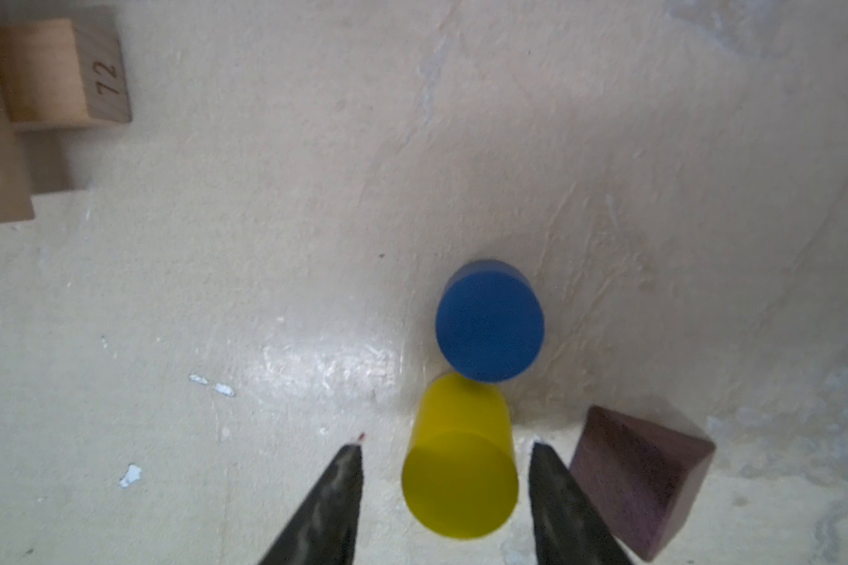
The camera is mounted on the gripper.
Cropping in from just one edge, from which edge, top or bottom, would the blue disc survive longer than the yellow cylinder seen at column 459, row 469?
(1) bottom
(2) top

(1)

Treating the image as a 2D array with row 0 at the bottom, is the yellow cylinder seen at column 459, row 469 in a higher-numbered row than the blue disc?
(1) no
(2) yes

(1)

